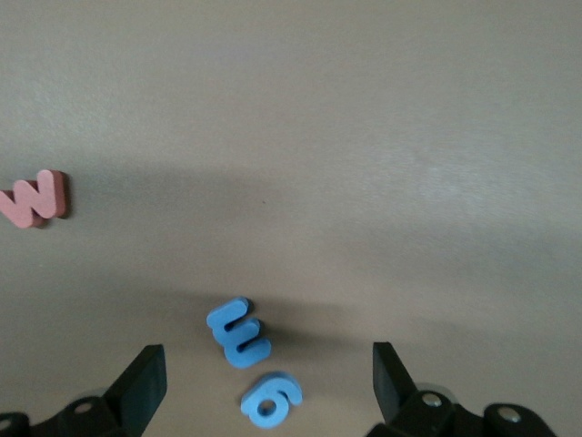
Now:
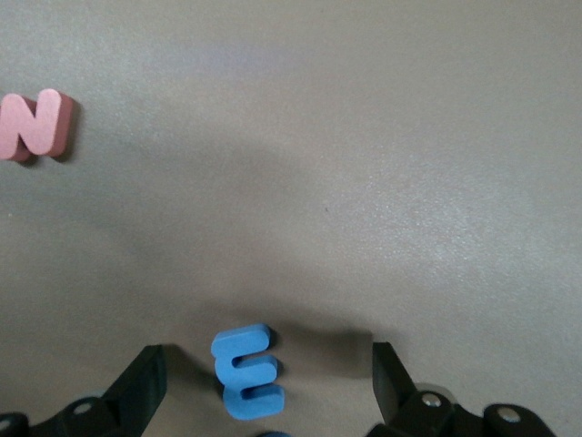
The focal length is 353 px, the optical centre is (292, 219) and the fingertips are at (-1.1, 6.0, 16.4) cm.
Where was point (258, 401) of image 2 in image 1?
[251, 352]
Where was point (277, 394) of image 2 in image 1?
[264, 344]
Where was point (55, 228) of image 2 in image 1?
[75, 267]
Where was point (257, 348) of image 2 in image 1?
[239, 314]
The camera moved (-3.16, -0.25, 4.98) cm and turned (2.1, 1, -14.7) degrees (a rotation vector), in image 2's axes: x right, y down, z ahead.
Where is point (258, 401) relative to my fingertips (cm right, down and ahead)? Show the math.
Same point in image 1: (251, 352)
Lens distortion: small
Corrected for the turn = (251, 352) rotated by (-2.1, -1, 14.7) degrees = (210, 351)
Disparity in y = 351 - 401 = -50 px
Pixels from centre = 351 - 219 = 132 px
Depth = (focal length · move down - pixels from centre · move ahead) / disparity = (353 · (-0.25) - 132 · 4.98) / (-50) = (-88.25 - 657.36) / (-50) = -745.61 / (-50) = 14.9 cm
Right of the camera = (x - centre x) · depth / focal length = (258 - 292) · 14.9 / 353 = -1.4 cm
Down from the camera = (y - centre y) · depth / focal length = (401 - 219) · 14.9 / 353 = 7.7 cm
Offset = (right, down, depth) - fingertips = (-1.4, 7.7, 14.9) - (-1.1, 6.0, 16.4) = (-0.3, 1.7, -1.5) cm
Between the fingers? maybe
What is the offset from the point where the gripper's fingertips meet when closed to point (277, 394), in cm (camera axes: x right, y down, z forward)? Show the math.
Same point in image 1: (264, 344)
Lens distortion: small
Corrected for the turn = (264, 344) rotated by (-2.1, -1, 14.7) degrees = (224, 347)
Disparity in x = 224 - 277 = -53 px
Pixels from centre = 224 - 292 = -68 px
Depth = (focal length · move right - pixels from centre · move ahead) / disparity = (353 · (-3.16) - (-68) · 4.98) / (-53) = (-1115.48 - (-338.64)) / (-53) = -776.84 / (-53) = 14.7 cm
Right of the camera = (x - centre x) · depth / focal length = (277 - 292) · 14.7 / 353 = -0.6 cm
Down from the camera = (y - centre y) · depth / focal length = (394 - 219) · 14.7 / 353 = 7.3 cm
Offset = (right, down, depth) - fingertips = (-0.6, 7.3, 14.7) - (-1.1, 6.0, 16.4) = (0.5, 1.3, -1.7) cm
Between the fingers? maybe
